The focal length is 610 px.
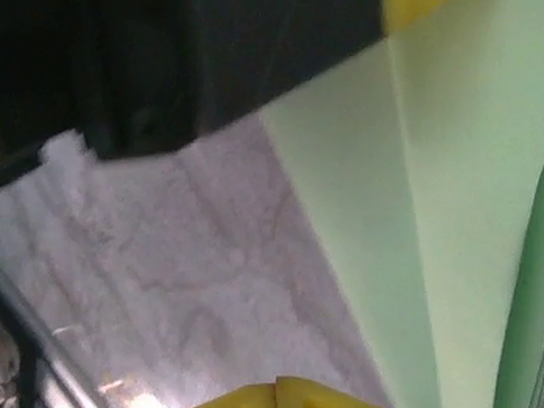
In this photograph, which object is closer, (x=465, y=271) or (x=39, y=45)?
(x=39, y=45)

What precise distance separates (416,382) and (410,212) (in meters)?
0.043

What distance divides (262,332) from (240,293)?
0.015 metres

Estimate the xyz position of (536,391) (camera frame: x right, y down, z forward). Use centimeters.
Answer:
(5.6, 4.0, 12.9)

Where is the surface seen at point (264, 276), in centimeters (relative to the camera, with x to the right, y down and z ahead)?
(-0.2, 2.2, 19.0)

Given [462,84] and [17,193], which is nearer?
[462,84]

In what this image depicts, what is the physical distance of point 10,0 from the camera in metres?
0.081

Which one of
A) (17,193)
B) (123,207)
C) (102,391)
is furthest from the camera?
(17,193)

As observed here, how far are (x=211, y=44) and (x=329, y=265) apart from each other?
0.087 meters

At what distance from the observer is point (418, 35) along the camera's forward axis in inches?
5.39

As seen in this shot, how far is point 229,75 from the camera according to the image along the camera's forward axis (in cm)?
9.9

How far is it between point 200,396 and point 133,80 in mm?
151

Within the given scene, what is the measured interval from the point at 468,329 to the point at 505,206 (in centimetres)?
3.1

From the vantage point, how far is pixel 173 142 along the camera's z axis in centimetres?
10.9

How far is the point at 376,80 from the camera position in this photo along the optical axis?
0.148 metres

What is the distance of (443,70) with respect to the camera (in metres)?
0.134

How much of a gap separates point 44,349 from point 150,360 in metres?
0.118

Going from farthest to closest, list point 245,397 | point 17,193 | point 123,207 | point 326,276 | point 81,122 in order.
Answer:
point 17,193
point 123,207
point 326,276
point 81,122
point 245,397

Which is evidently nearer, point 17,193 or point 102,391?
point 102,391

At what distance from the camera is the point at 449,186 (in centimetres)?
13.7

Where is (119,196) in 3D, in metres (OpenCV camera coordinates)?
(-0.063, -0.003, 0.250)

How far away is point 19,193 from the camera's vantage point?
33.4 cm

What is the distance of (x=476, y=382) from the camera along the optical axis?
0.140 metres
